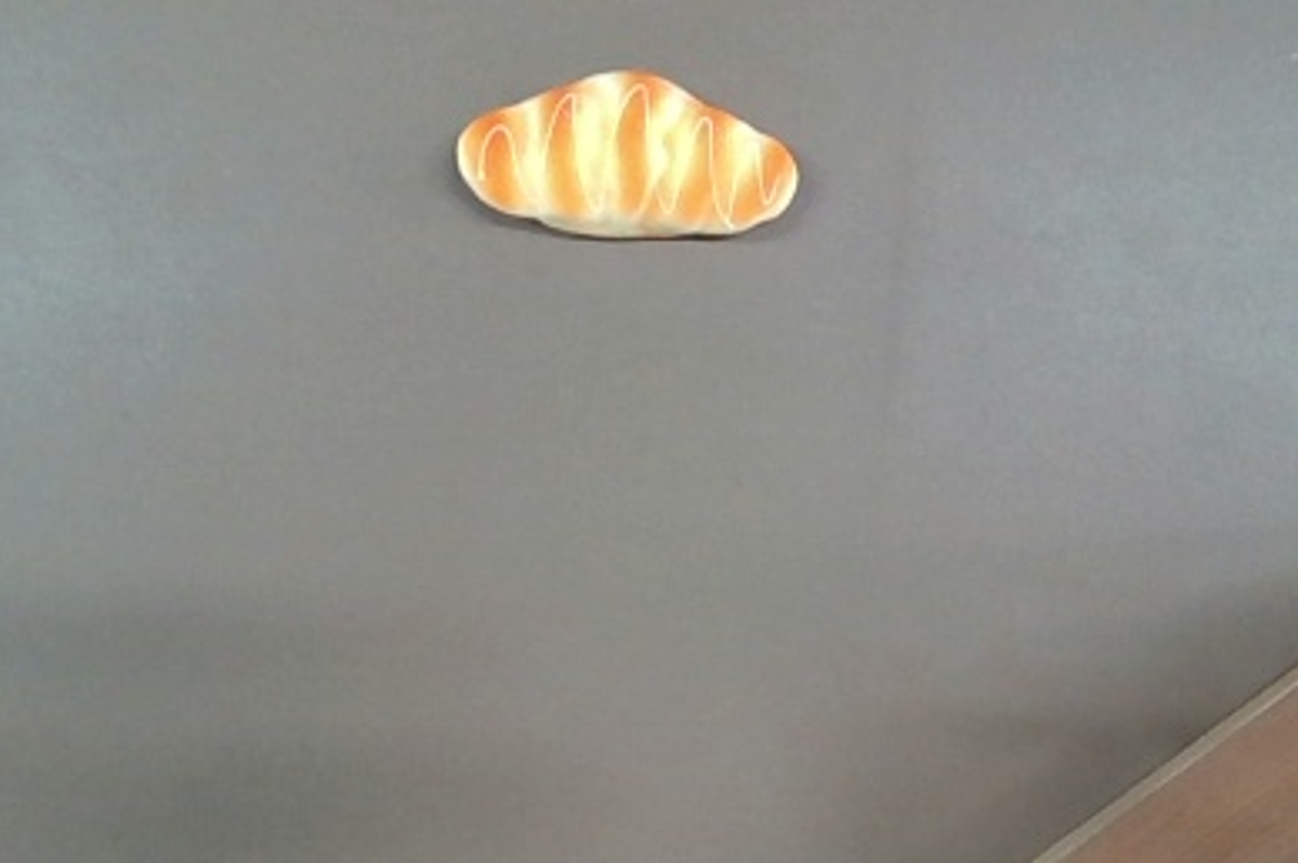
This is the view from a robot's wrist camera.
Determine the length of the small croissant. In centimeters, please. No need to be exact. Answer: 13 centimeters
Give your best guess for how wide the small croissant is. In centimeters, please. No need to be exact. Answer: 6 centimeters
